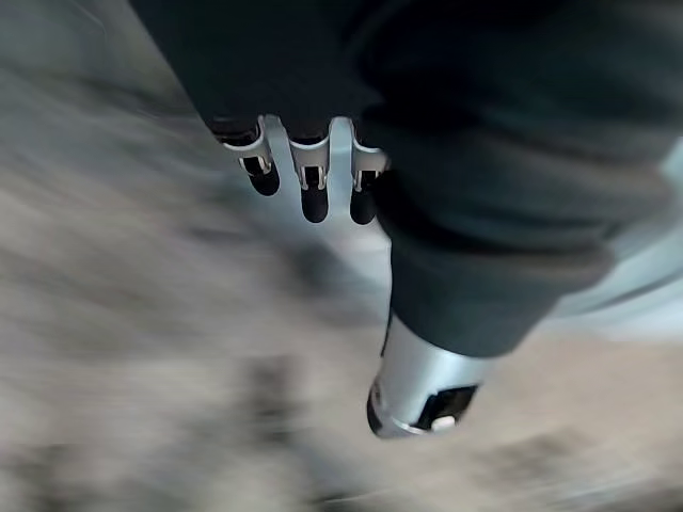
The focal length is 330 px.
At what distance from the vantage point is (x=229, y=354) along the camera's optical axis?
0.607 metres

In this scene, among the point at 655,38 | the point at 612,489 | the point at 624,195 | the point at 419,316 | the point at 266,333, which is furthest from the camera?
the point at 612,489

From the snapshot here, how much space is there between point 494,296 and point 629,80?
0.198 feet

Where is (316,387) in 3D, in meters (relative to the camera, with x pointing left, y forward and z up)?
(0.067, 0.692, -0.233)

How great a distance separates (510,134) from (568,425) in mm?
1380

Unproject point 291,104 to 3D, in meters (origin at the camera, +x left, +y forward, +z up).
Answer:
(0.015, 0.091, 0.047)

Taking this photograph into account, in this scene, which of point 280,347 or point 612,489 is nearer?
point 280,347

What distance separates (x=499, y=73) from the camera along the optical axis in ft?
0.203

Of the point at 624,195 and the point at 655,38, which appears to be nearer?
the point at 655,38

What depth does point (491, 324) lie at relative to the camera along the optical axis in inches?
4.65

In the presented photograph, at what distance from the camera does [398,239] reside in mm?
106

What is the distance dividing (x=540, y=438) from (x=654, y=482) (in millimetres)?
289

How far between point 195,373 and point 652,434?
119.4 cm

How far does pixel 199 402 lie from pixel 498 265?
1.972 ft

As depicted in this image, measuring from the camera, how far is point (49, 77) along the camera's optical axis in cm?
49.9

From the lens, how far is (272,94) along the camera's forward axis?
0.090 m

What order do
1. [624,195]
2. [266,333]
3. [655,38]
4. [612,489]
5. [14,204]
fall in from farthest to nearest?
[612,489] > [266,333] > [14,204] > [624,195] > [655,38]

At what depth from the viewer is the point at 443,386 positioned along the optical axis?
0.226m

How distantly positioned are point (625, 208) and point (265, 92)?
102 millimetres

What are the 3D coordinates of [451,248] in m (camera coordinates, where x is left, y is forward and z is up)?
(-0.030, 0.096, 0.008)

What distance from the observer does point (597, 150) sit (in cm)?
7.7

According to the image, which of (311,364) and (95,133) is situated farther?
(311,364)

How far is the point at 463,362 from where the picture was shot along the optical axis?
0.205m
